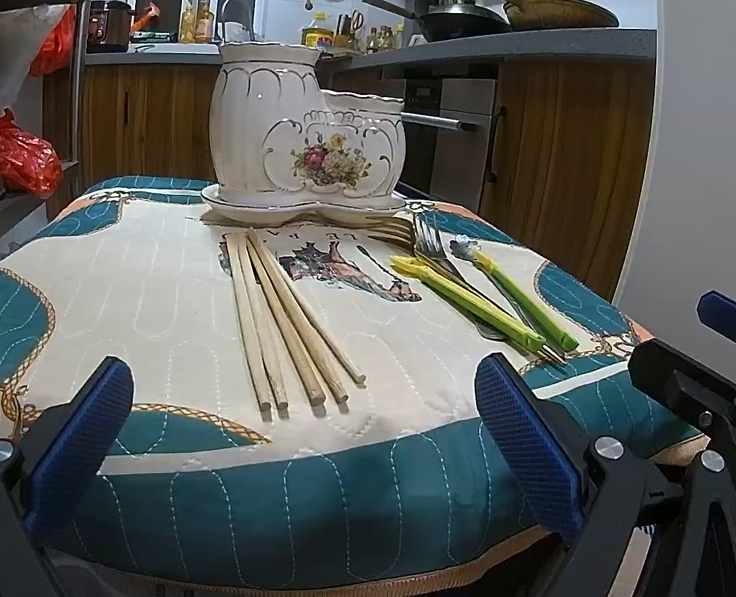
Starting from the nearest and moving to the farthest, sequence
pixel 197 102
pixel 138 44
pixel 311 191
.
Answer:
pixel 311 191 < pixel 197 102 < pixel 138 44

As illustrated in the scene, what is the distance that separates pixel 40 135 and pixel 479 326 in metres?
1.767

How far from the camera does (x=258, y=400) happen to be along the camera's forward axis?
150 mm

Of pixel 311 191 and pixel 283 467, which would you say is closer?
pixel 283 467

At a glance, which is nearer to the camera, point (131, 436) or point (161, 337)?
point (131, 436)

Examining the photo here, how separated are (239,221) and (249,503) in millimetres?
270

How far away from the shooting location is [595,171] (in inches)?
22.05

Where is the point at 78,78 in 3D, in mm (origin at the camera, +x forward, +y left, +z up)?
(697, 645, 488)

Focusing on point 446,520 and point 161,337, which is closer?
point 446,520

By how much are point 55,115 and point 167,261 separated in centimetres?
160.6

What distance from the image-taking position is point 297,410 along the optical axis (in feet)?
0.490

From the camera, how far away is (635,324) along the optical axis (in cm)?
25.6

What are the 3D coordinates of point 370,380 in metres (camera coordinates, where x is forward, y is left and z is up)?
(0.172, -0.002, -0.034)

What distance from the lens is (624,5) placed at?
0.862m

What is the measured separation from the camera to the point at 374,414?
0.154 m

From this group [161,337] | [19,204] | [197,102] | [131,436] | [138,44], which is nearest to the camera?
[131,436]

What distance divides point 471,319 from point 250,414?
141 millimetres

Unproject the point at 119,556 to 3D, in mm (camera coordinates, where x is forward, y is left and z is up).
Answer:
(104, 76, -90)

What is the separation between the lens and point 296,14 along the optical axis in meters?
1.871

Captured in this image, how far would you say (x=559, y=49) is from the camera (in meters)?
0.538

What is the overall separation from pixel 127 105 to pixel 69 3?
0.758 meters

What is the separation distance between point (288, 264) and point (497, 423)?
0.195m

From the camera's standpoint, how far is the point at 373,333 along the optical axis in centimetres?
20.8
